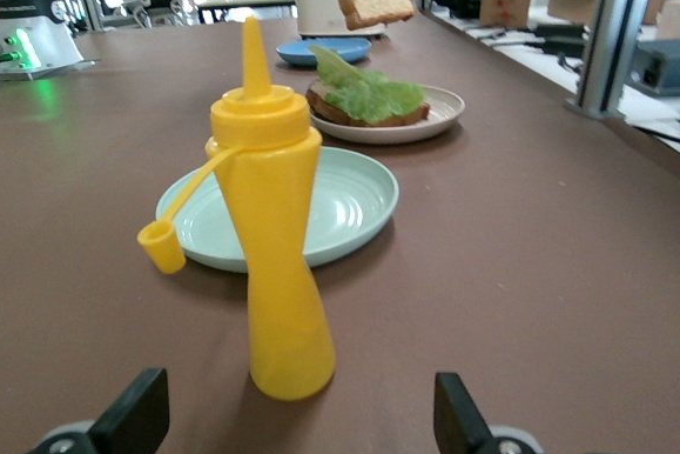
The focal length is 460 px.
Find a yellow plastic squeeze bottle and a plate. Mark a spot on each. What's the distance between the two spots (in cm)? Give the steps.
Yellow plastic squeeze bottle: at (260, 118), depth ≈ 16.6 cm
Plate: at (354, 198), depth ≈ 40.3 cm
Difference in the image plane ≈ 4.9 cm
Depth difference = 40.3 - 16.6 = 23.7 cm
Distance = √(difference in the image plane² + depth difference²) = √(4.9² + 23.7²) = 24.2 cm
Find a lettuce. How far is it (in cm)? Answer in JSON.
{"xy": [364, 94], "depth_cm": 54.3}
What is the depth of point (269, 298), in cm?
21.3
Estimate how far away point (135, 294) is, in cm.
31.3
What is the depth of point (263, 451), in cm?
20.9
